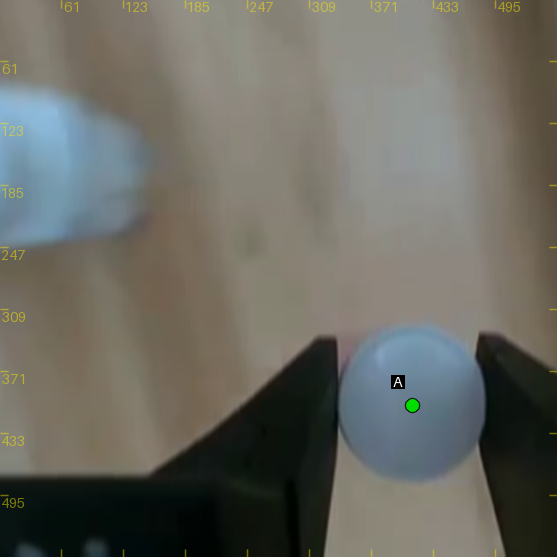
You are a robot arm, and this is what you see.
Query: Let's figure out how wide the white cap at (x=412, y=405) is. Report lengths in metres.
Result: 0.024
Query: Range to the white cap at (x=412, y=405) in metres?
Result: 0.092
